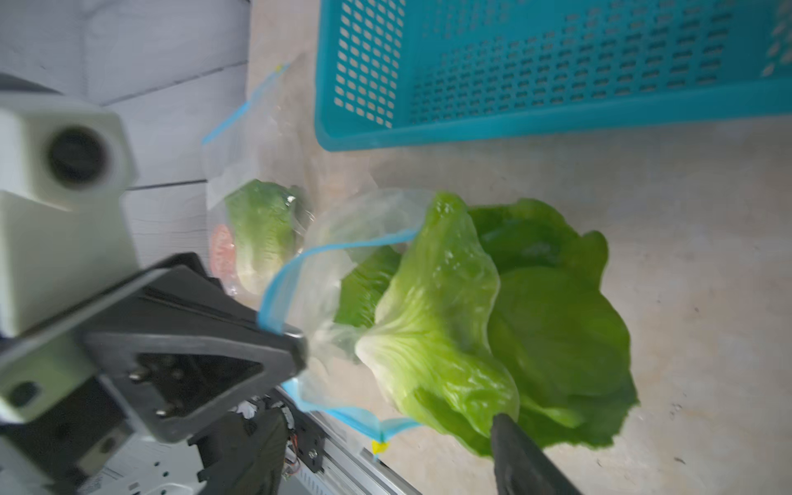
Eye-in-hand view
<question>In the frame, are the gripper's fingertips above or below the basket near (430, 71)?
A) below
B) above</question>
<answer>A</answer>
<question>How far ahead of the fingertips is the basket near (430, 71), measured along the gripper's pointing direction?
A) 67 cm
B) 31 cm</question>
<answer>B</answer>
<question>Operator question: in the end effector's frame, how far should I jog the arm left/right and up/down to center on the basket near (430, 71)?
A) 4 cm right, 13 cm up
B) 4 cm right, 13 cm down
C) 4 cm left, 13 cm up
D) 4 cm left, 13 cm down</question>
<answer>A</answer>
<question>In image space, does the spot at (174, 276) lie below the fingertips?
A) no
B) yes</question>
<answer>A</answer>
